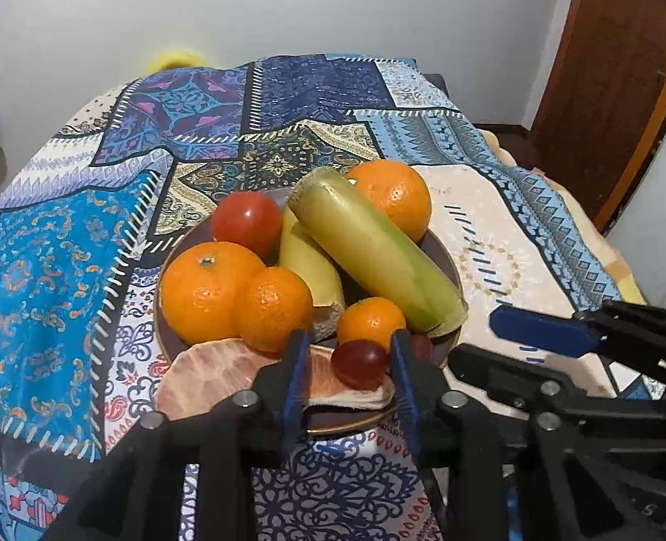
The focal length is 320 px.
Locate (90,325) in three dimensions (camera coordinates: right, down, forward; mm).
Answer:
(-161, 38, 162)

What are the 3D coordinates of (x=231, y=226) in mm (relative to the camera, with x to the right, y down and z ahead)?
(-63, -27, 189)

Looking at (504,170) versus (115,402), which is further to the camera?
(504,170)

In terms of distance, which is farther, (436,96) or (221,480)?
(436,96)

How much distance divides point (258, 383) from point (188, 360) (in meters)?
0.054

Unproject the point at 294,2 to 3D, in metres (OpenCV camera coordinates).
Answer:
(-0.163, -1.001, 0.873)

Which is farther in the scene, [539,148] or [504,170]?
[539,148]

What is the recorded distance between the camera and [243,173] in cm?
31.5

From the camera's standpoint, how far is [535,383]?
0.092 meters

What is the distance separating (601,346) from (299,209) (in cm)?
17.4

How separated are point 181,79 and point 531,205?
1.715ft

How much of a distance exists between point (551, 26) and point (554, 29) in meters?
0.032

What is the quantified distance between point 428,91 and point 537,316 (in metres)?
0.431

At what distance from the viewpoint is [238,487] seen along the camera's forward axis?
0.052 m

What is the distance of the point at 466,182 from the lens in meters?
0.294

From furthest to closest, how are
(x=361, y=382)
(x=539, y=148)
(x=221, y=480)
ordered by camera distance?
(x=539, y=148)
(x=361, y=382)
(x=221, y=480)

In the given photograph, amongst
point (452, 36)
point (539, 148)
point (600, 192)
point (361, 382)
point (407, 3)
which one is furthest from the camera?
point (539, 148)

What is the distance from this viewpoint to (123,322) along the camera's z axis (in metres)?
0.171

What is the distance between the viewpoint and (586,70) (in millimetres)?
1118

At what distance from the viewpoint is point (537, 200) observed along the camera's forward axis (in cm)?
28.3

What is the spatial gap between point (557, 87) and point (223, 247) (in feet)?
7.235

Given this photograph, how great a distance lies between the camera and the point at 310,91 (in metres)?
0.402

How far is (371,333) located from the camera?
0.145m
